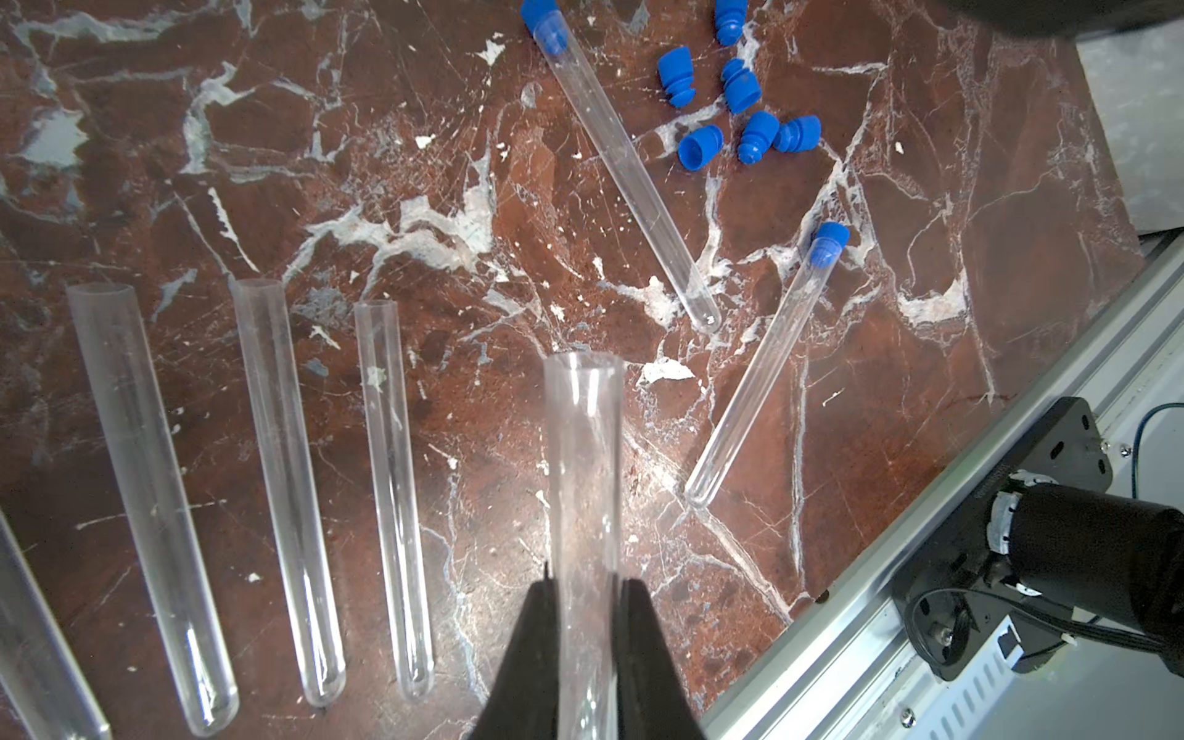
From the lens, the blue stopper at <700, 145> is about 0.197 meters away.
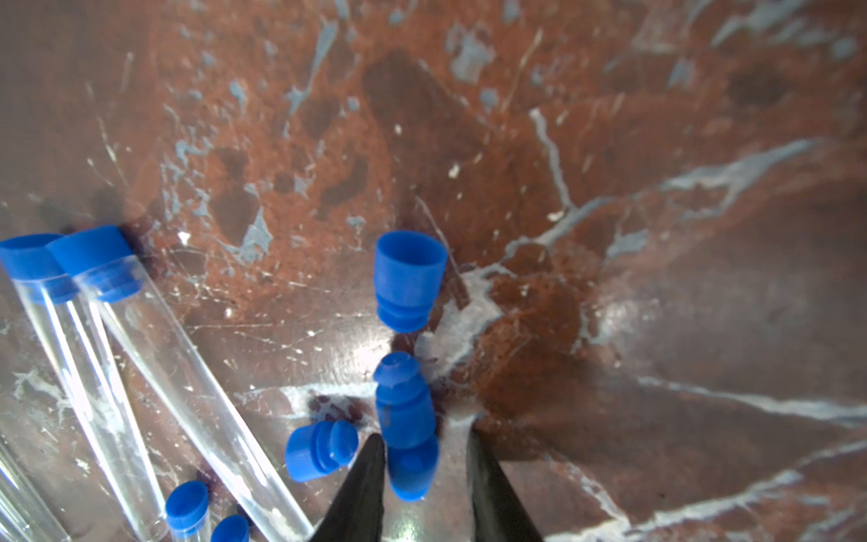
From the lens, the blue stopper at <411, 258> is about 0.064 meters away.
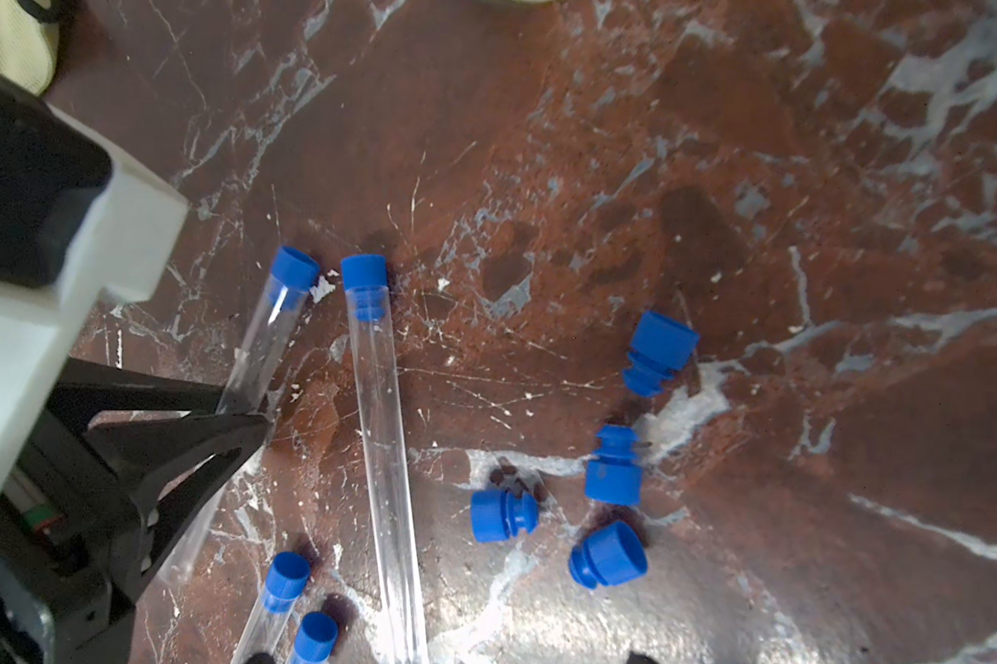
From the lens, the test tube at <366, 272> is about 0.173 meters away.
